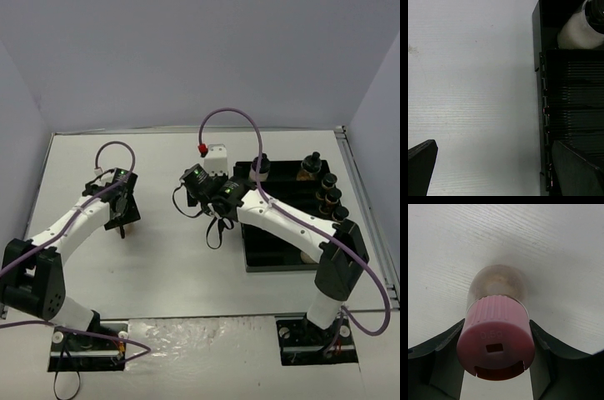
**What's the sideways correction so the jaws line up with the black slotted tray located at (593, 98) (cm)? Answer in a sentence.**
Lining my fingers up with the black slotted tray located at (593, 98) takes a sideways move of 17.3 cm to the right.

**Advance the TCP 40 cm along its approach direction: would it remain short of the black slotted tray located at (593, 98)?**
Nope.

